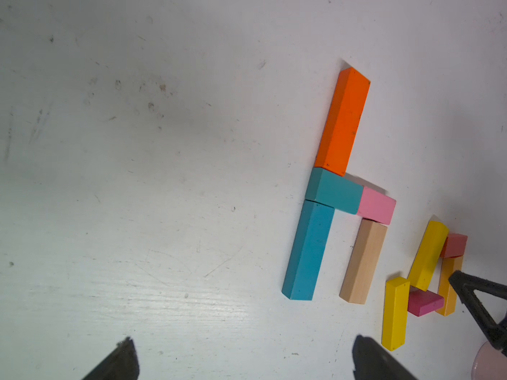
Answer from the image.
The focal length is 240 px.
sideways offset the yellow block at (425,262) vs gripper

Around 9.4 inches right.

how far do my fingers have to go to hit the orange bar at (353,84), each way

3.7 inches right, 3.4 inches up and 7.3 inches forward to get there.

Left of the end effector or right of it, where's the pink block at (377,206)?

Right, judging by the image.

Along the gripper's pointing direction, would the pink block at (377,206) lie beyond a 10 inches advance? Answer yes or no.

No

How far is the fingertip position from the short teal block at (317,213)?

6.1 inches from the fingertips.

How far into the scene is the yellow block at (425,262), counting from the camera?

Depth: 12.9 inches.

